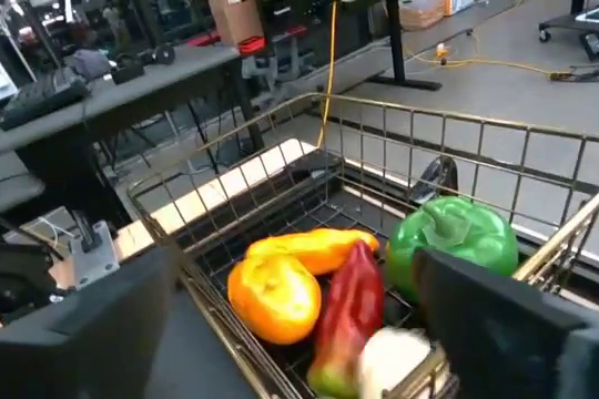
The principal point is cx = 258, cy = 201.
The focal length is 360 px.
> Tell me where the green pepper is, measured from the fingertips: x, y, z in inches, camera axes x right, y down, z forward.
[4.3, -0.1, 4.6]
